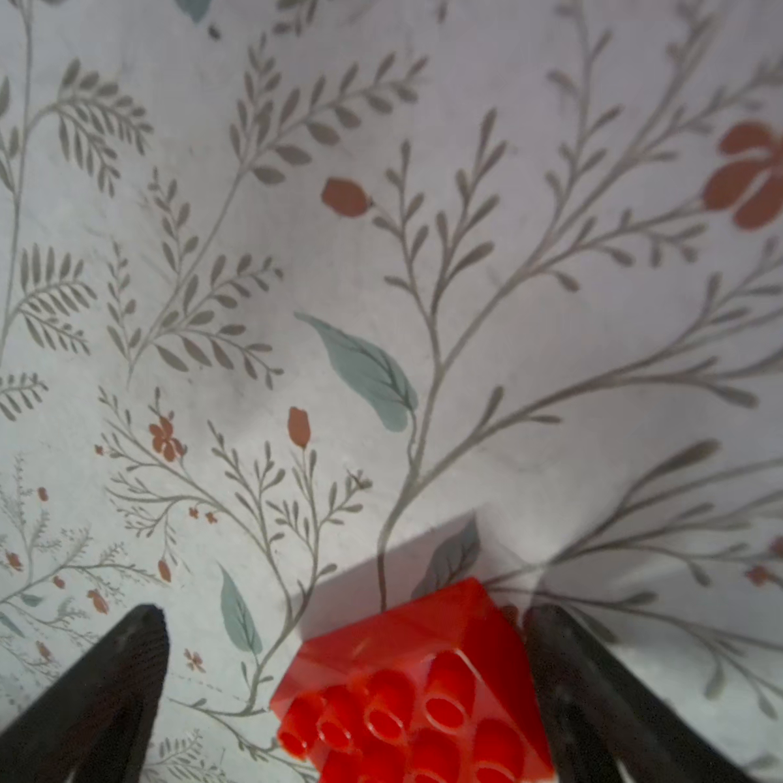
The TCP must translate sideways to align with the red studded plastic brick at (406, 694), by 1.2 cm right.
